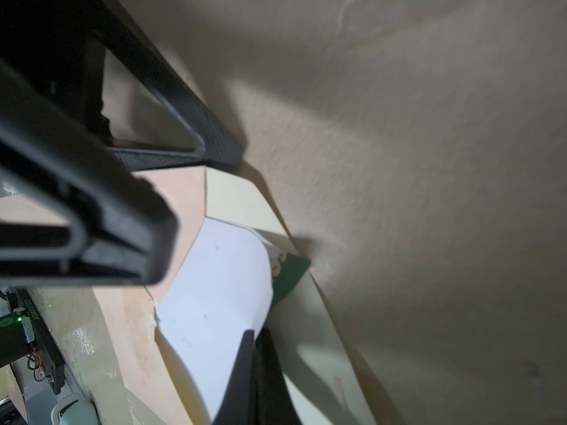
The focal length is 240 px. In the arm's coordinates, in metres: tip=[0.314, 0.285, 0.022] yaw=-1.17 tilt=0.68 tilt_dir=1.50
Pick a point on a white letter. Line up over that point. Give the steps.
White letter: pixel (214, 294)
Spot straight below the gripper: (260, 338)
Error right in the image ≈ -0.020 m
Error up in the image ≈ 0.014 m
Image right, in the arm's axes = (cos(yaw), sin(yaw)) = (cos(-1.17), sin(-1.17)) = (0.390, -0.921)
Image up, in the arm's axes = (-sin(yaw), cos(yaw)) = (0.921, 0.390)
Move = error right × image right + error up × image up = -0.020 × (0.390, -0.921) + 0.014 × (0.921, 0.390) = (0.005, 0.024) m
Target = tip + move = (0.314, 0.285) + (0.005, 0.024) = (0.319, 0.309) m
Length of the move = √(0.005² + 0.024²) = 0.025 m
Lined up before moving (within 0.02 m)? 0.025 ≥ 0.02, so no
